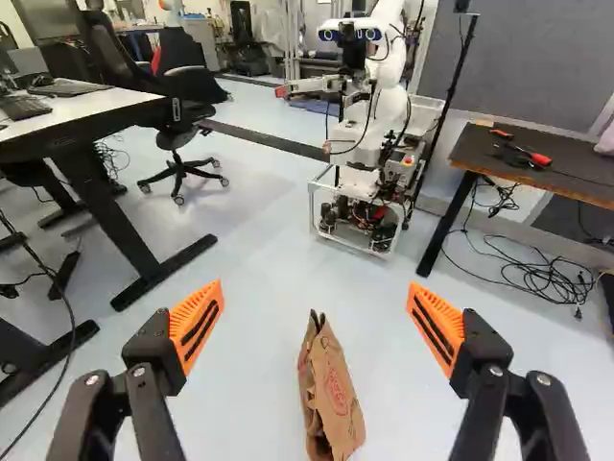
Measure the straight-line distance from the bag at pixel (332, 393) to the surface at (308, 300). I need it in mm. A rough figure will do. Answer: 499
Measure the straight-line distance from the surface at (361, 418) to the surface at (226, 95). I need it in mm. A rough figure will do. Answer: 4637
Measure the straight-line distance from the surface at (163, 47) to the surface at (152, 158). I need it in mm. A rough figure will do. Answer: 1544
Measure the straight-line distance from the surface at (421, 130) to the surface at (85, 285). I need it in mm. A rough figure will do. Answer: 1937
Need the farther of the surface at (226, 95) and the bag at pixel (332, 393) from the camera. Answer: surface at (226, 95)
